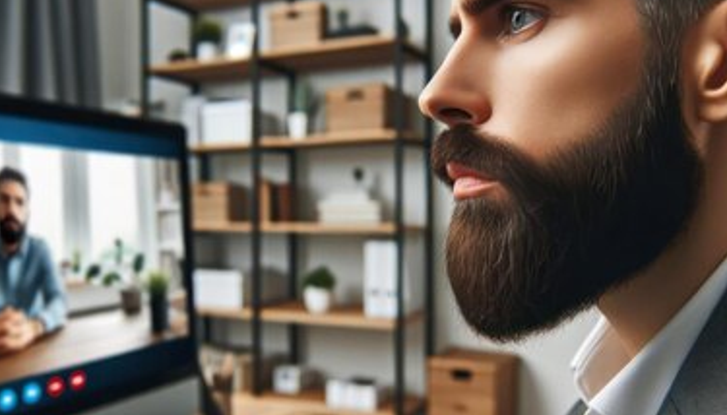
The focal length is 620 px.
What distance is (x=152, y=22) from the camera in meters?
3.60

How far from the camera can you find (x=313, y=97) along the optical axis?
3.04 metres

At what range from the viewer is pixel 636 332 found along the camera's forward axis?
1.91 ft

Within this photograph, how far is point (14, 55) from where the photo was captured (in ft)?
9.38

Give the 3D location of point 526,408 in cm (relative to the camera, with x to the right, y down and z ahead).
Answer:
(73, 89, 273)

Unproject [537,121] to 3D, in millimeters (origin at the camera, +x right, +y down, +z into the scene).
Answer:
(158, -78, 550)

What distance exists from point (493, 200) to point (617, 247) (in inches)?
4.7

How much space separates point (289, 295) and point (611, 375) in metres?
2.58

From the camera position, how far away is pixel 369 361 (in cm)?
301

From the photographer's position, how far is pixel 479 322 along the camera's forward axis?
24.8 inches

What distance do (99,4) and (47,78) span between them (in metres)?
0.84

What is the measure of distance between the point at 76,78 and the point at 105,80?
0.46m

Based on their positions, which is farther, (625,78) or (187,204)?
(187,204)

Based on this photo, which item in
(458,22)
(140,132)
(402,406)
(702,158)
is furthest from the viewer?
(402,406)

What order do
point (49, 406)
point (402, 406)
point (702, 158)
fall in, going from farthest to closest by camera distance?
point (402, 406)
point (49, 406)
point (702, 158)

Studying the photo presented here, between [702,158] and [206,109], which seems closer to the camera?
[702,158]

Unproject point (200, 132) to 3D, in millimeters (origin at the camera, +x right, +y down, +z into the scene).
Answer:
(-797, -369, 3135)

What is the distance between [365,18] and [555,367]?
184 cm

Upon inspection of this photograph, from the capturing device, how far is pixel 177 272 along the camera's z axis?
1063 millimetres

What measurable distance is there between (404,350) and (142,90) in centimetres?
185

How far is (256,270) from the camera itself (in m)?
2.87

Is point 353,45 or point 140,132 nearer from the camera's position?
point 140,132

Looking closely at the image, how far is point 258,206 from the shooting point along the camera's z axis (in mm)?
2919
